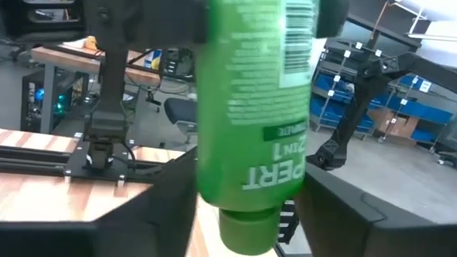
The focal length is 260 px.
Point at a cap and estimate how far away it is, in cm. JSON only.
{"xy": [248, 228], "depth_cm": 8.1}
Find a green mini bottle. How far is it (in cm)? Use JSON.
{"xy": [253, 68], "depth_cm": 6.5}
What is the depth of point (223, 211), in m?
0.083
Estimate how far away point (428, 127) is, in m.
5.358
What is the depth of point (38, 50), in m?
1.707
